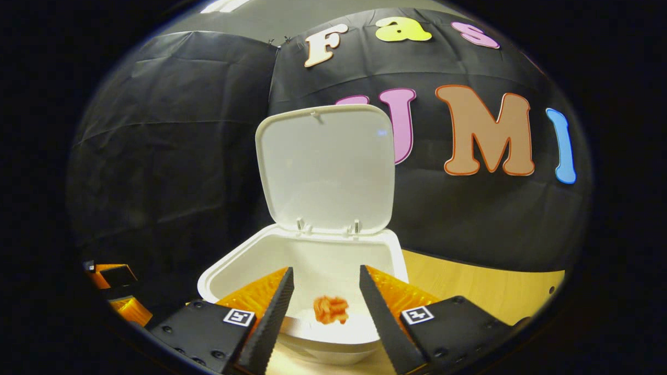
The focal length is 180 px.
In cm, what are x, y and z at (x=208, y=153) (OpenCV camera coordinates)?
(-56.7, -20.0, 67.7)

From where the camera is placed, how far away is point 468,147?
0.417 metres

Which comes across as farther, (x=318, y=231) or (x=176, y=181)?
(x=176, y=181)

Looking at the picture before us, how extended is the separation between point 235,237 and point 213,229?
5.21 inches

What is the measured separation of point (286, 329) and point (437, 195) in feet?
1.887

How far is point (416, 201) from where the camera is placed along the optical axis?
57.2 cm

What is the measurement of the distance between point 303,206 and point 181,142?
0.803 meters

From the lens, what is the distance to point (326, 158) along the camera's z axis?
0.240 metres

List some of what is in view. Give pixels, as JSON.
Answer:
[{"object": "small orange crumpled paper", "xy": [331, 310]}]

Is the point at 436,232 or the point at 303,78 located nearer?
the point at 436,232

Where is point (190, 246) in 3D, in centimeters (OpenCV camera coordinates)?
(-70.4, 31.1, 63.2)

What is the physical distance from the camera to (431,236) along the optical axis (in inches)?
21.75

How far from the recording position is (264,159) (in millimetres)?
258

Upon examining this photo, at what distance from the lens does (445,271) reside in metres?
0.428

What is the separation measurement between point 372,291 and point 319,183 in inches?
7.10

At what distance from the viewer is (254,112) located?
2.557ft

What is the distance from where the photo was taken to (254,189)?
821mm

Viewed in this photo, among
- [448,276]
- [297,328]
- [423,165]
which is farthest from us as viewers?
[423,165]
